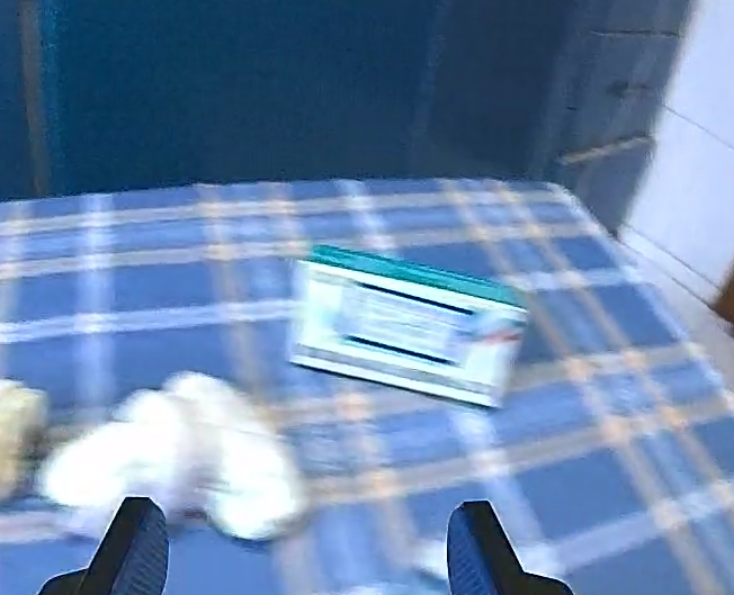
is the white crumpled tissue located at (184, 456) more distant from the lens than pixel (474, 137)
No
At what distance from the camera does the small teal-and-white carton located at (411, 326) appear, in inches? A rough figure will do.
11 inches
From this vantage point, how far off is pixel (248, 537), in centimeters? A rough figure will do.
22 centimeters
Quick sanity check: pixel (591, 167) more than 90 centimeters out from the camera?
Yes
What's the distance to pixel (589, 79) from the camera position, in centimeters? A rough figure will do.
108 centimeters
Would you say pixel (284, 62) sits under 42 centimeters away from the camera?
No
